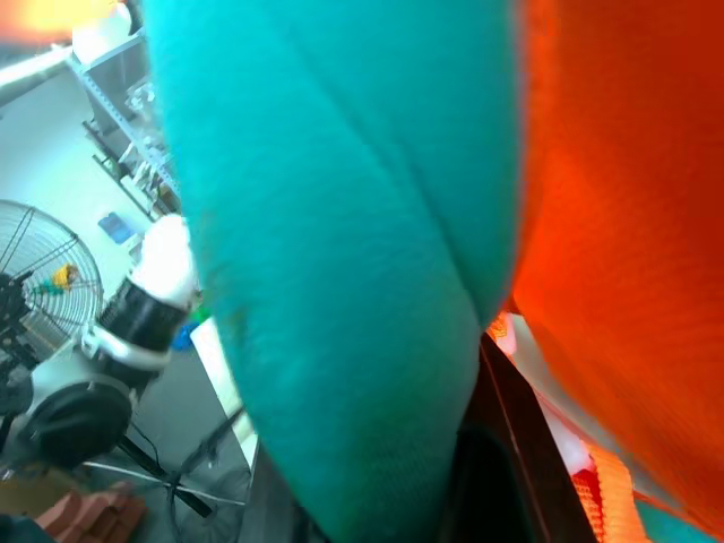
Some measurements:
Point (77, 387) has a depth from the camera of 30.0cm.
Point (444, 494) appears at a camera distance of 6.0cm.
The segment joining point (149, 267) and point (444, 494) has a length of 31.6cm.
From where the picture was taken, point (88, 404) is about 30.0cm away.
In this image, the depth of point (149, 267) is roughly 32.8cm.
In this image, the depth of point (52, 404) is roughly 29.3cm.
